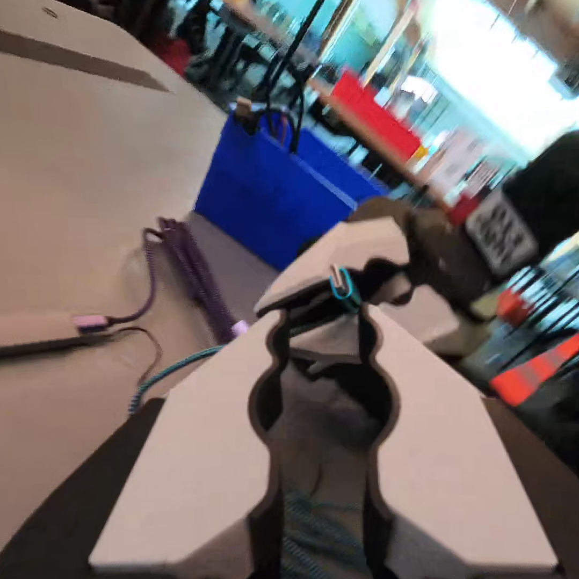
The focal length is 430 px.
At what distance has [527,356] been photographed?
3522mm

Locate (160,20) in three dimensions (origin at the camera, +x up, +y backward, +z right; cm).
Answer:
(171.6, -326.8, -81.2)

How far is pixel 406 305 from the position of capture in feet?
0.612

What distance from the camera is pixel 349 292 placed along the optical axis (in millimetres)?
150

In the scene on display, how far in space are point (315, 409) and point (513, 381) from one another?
164.4 cm

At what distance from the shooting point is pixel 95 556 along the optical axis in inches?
2.39

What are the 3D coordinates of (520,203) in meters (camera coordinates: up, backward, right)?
(0.042, -0.222, 0.120)

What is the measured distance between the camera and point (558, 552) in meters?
0.055

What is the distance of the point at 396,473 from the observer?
0.070 m

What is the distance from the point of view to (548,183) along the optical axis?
0.680 ft

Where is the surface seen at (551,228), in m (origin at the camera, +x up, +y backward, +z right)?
(0.028, -0.211, 0.131)

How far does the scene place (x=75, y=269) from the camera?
289 millimetres

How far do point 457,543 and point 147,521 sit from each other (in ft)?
0.157

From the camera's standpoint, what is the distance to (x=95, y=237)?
0.329m
